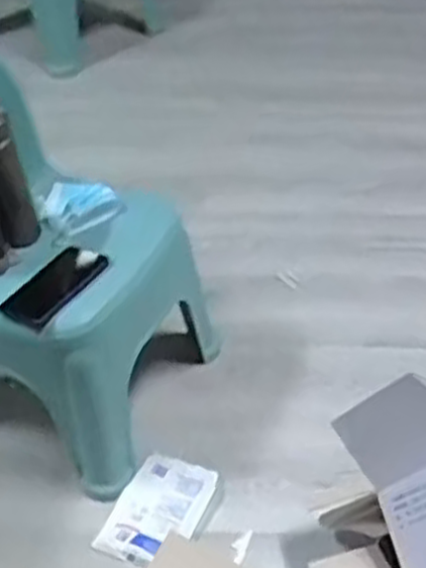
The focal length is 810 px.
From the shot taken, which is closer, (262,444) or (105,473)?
(105,473)

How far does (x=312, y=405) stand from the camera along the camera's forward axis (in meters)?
1.407

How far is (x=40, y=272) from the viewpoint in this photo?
123.8 centimetres

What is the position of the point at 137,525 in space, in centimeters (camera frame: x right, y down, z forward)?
(-11.7, 37.2, 121.6)

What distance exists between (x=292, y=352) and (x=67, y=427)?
0.469 meters

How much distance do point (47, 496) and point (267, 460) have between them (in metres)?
0.381

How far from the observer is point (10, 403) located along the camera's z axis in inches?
53.52

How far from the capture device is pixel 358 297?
1.663m

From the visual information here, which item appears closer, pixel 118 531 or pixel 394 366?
pixel 118 531

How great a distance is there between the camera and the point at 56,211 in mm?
1261

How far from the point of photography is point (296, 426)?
1402 millimetres

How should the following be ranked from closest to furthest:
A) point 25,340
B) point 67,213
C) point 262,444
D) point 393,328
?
point 25,340 < point 67,213 < point 262,444 < point 393,328

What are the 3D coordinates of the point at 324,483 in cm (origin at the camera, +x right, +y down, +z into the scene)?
(18.0, 32.0, 126.6)

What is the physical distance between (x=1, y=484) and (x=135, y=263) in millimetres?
429

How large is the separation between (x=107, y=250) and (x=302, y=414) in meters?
0.441

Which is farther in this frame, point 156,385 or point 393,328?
point 393,328

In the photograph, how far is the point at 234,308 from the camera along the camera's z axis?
1.609 meters

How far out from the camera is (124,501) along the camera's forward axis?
1.240 m

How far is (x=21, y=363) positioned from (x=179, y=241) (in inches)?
12.73

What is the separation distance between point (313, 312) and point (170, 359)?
31.2 cm

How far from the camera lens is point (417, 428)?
2.868 feet

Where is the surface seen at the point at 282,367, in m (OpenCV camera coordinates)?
(0.125, 0.151, 1.454)

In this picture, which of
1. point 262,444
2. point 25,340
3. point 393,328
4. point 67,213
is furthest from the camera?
point 393,328
